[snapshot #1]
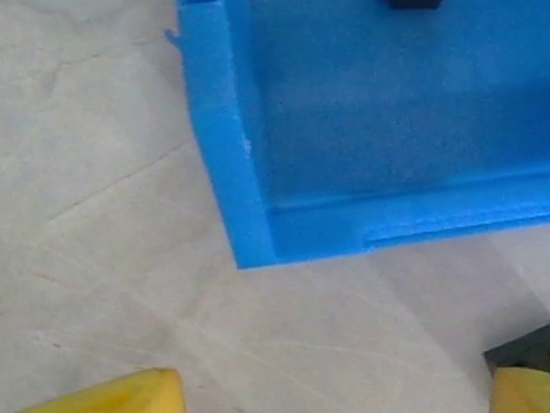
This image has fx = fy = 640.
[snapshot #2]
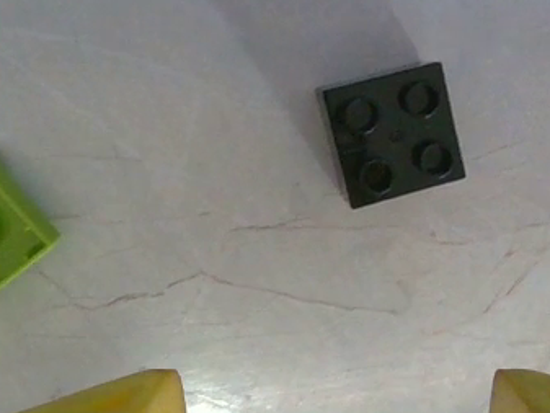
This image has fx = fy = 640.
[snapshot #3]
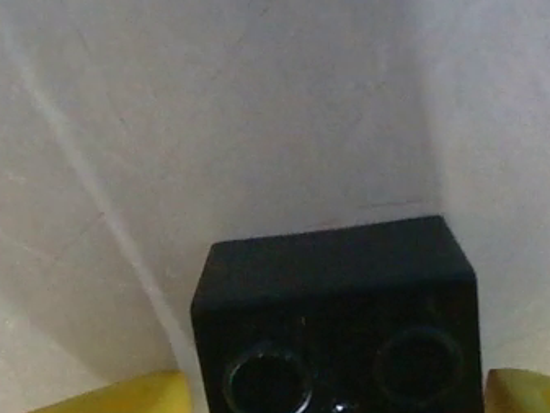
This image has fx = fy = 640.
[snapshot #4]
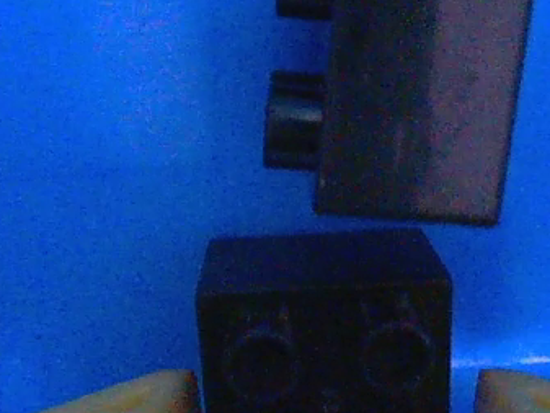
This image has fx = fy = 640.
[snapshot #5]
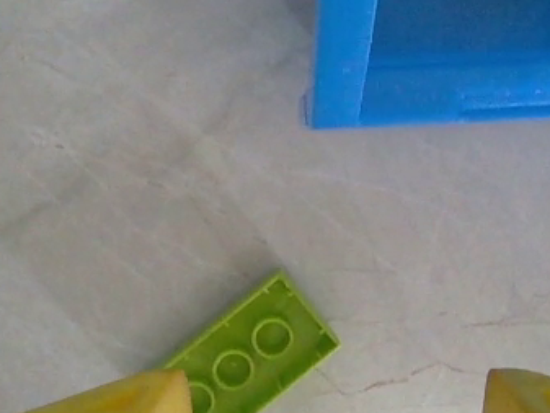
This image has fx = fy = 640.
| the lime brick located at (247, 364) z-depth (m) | 0.212 |
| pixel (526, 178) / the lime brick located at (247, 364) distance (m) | 0.114 |
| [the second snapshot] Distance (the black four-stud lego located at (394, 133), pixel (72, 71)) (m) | 0.088 |
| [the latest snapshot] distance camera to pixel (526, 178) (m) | 0.218 |
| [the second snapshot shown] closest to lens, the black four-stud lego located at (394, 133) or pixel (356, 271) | black four-stud lego located at (394, 133) |
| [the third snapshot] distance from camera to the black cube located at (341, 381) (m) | 0.074 |
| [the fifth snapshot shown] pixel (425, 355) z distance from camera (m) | 0.224 |
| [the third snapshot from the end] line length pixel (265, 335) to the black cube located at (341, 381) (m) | 0.010 |
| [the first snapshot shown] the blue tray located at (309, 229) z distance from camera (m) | 0.191 |
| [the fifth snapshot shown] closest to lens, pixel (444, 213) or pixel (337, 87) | pixel (337, 87) |
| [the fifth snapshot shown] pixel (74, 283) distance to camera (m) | 0.217 |
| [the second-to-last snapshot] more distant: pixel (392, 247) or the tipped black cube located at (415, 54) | pixel (392, 247) |
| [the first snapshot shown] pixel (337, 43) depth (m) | 0.248 |
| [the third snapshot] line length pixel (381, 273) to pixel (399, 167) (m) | 0.017 |
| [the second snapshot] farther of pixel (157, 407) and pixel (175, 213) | pixel (175, 213) |
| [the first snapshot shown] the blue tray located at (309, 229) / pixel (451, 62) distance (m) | 0.102 |
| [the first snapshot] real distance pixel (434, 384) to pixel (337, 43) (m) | 0.137 |
